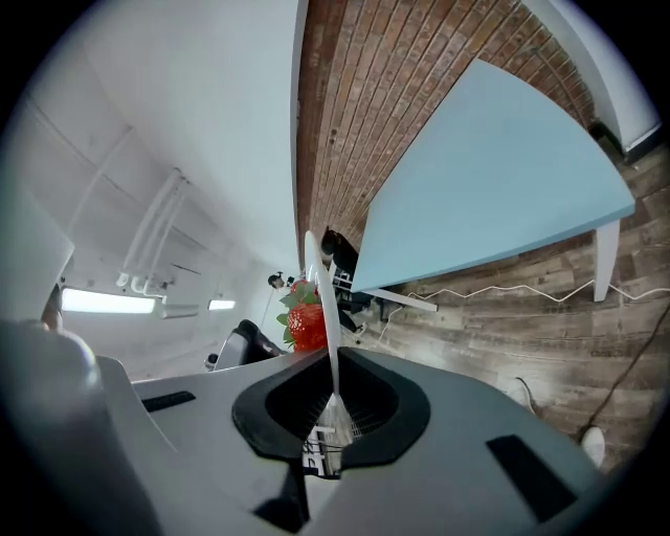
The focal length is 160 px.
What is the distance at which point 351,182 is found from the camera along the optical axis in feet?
3.792

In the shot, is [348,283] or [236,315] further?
[236,315]

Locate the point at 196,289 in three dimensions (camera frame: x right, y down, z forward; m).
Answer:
(-2.668, 0.407, 2.421)

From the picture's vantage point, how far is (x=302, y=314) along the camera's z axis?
126 mm

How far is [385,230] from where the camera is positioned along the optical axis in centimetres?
81.0

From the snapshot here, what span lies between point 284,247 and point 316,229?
929 mm

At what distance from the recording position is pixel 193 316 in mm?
2449

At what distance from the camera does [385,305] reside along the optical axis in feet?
6.441

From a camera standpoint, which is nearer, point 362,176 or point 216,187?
point 362,176

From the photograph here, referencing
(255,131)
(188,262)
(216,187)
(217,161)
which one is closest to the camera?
(255,131)

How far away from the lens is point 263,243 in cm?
278.6

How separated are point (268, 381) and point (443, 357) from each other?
1312mm

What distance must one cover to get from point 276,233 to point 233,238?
148.8cm

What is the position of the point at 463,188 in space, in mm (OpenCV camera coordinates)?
(340, -212, 325)

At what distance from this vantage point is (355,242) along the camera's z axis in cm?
211.6

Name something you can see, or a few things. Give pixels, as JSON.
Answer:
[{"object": "plate", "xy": [332, 322]}]

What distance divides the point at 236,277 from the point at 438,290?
4505 mm

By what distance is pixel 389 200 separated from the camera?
0.861 meters
